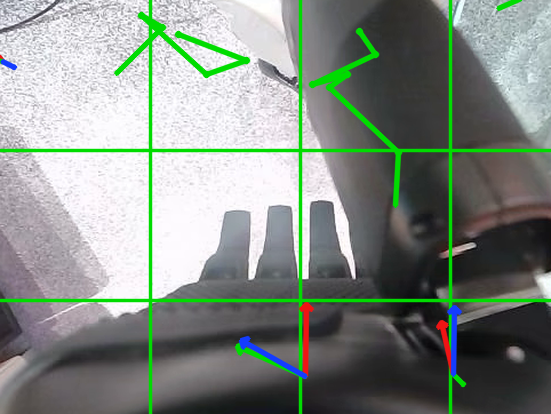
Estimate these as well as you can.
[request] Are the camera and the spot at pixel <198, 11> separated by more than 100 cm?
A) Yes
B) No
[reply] B
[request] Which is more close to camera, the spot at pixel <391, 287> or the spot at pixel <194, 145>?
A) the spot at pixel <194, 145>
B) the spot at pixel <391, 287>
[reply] B
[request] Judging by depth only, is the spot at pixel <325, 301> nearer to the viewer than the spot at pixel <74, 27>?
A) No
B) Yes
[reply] B
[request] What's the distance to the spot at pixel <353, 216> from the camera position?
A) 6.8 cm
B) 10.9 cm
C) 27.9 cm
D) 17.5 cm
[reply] A
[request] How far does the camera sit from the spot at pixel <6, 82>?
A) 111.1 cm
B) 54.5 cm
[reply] B
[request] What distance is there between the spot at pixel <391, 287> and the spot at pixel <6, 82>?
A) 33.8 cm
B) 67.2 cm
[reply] B
